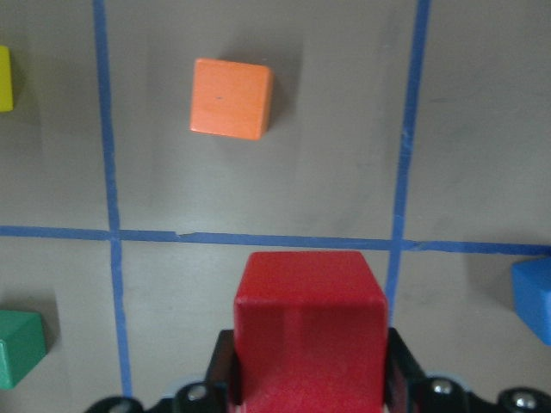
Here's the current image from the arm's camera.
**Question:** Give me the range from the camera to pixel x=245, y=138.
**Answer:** 11 inches.

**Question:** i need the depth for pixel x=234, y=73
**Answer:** 10 inches.

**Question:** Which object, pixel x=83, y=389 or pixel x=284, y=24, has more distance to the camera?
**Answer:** Pixel x=83, y=389.

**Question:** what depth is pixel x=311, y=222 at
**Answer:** 13 inches.

